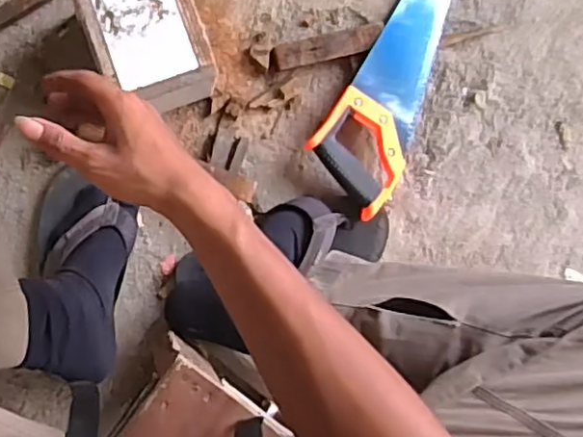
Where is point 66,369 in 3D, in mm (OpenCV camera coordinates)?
(-221, 146, 591)

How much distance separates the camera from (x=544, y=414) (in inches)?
19.76

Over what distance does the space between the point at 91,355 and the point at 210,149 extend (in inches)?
11.72

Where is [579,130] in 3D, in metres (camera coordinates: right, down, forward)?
(0.376, -0.120, 0.902)

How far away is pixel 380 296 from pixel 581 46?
0.516 m

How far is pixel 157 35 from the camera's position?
664 millimetres

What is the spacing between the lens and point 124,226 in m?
0.692

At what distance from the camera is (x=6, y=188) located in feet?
2.343

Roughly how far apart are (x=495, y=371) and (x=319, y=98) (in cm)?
42.2

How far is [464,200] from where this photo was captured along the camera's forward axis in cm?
85.9

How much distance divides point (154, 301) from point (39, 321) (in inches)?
8.09

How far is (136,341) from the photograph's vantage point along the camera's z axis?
74.3 cm

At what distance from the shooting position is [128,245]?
68.7 centimetres

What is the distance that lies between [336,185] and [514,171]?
248 mm

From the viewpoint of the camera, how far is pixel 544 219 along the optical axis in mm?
879

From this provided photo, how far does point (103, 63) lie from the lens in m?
0.651

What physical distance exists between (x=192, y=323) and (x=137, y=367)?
0.417ft

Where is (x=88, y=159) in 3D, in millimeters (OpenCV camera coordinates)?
(-144, -42, 424)
